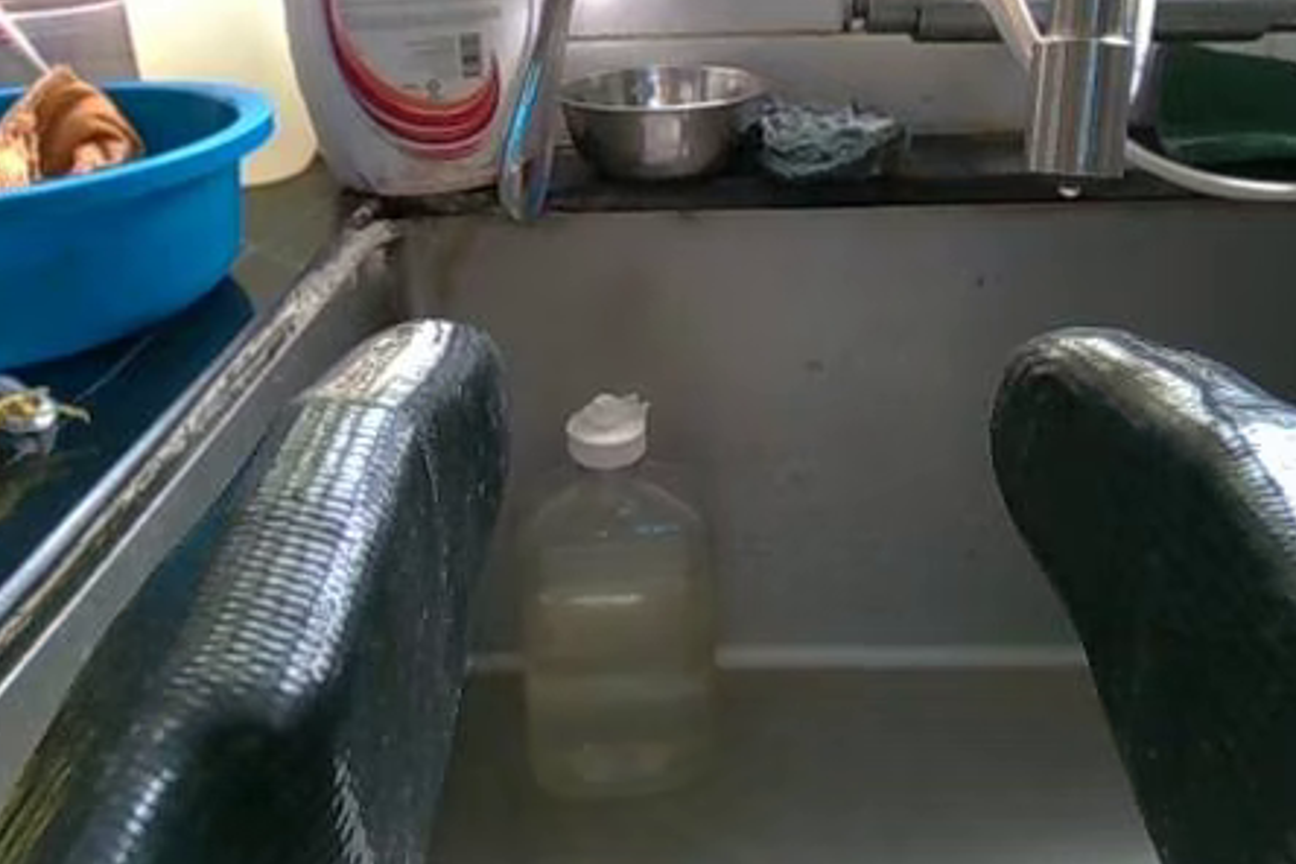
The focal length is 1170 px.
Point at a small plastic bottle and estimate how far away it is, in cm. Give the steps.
Pixel: (617, 596)
Opposite edges: (512, 595), (716, 595)
Size in pixels = 716 - 512 = 204 px
Physical size ≈ 8.4 cm
Distance = focal length * physical size / size in pixels = 1170 * 8.4 / 204 = 48.2 cm
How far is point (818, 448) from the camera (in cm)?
50.8
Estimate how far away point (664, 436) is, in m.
0.51
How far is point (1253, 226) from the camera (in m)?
0.47
